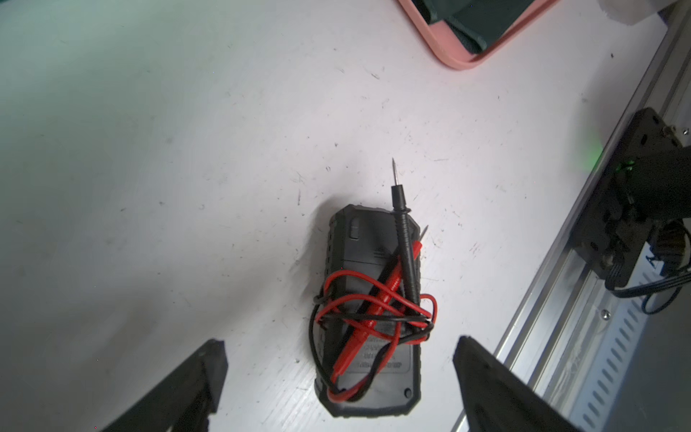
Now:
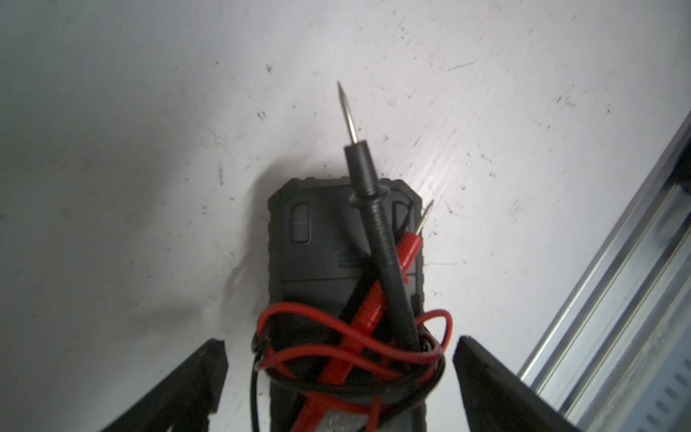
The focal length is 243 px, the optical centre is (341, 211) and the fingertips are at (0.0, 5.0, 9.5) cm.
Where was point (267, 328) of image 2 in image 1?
[330, 287]
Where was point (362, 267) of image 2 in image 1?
[387, 259]
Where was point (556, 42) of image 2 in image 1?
[493, 155]
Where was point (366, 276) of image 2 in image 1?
[389, 264]
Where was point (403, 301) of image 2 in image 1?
[413, 277]
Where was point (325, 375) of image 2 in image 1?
[366, 314]
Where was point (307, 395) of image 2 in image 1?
[355, 325]
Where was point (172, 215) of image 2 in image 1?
[264, 219]
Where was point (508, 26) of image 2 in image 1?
[466, 143]
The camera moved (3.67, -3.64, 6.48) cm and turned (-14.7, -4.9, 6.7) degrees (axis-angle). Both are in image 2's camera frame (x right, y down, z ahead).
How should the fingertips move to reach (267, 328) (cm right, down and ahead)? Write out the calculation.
Match in image 1: (330, 287)
Lens distortion: small
Without the rotation = (330, 287) rotated by (14.7, 4.9, -6.7) degrees = (356, 222)
Shift in y = 222 - 328 = -106 px
Pixels from centre = 222 - 211 = 11 px
Depth = (focal length * move down - pixels from centre * move ahead) / shift = (243 * (-3.64) - 11 * 6.48) / (-106) = (-884.52 - 71.28) / (-106) = -955.8 / (-106) = 9.0 cm
Right of the camera ≈ -2.7 cm
Down from the camera ≈ 4.1 cm
Offset = (right, down, depth) - fingertips = (-2.7, 4.1, 9.0) - (0.0, 5.0, 9.5) = (-2.7, -0.9, -0.5) cm
Is that point where the fingertips would close? maybe
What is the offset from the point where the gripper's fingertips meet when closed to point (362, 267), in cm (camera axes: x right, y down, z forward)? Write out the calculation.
Match in image 1: (387, 259)
Lens distortion: small
Without the rotation = (387, 259) rotated by (14.7, 4.9, -6.7) degrees = (410, 190)
Shift in y = 190 - 267 = -77 px
Pixels from centre = 190 - 211 = -21 px
Depth = (focal length * move down - pixels from centre * move ahead) / shift = (243 * (-3.64) - (-21) * 6.48) / (-77) = (-884.52 - (-136.08)) / (-77) = -748.44 / (-77) = 9.7 cm
Right of the camera ≈ 0.9 cm
Down from the camera ≈ 2.1 cm
Offset = (right, down, depth) - fingertips = (0.9, 2.1, 9.7) - (0.0, 5.0, 9.5) = (0.9, -2.9, 0.2) cm
Is that point where the fingertips would close? no
